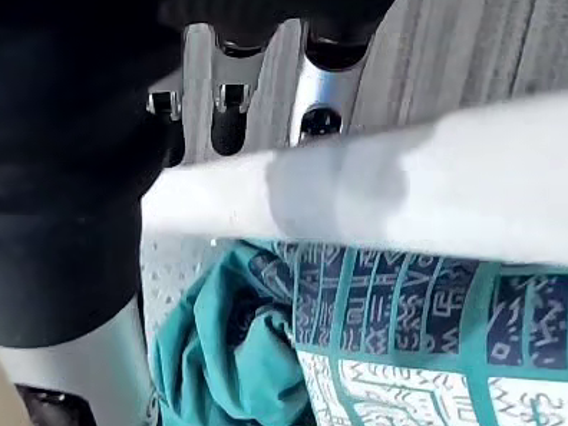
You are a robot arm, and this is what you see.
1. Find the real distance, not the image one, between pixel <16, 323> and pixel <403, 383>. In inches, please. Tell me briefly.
The distance of pixel <16, 323> from pixel <403, 383> is about 5.8 inches.
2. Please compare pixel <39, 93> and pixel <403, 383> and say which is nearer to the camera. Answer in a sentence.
In this photo, of pixel <39, 93> and pixel <403, 383>, the one closer to the camera is pixel <39, 93>.
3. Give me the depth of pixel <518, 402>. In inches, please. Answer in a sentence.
Relative to the camera, pixel <518, 402> sits at a depth of 6.1 inches.
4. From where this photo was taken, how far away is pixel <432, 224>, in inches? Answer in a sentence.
The estimated depth of pixel <432, 224> from the camera is 4.0 inches.
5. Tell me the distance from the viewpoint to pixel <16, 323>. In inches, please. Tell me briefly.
Pixel <16, 323> is at a depth of 2.2 inches.
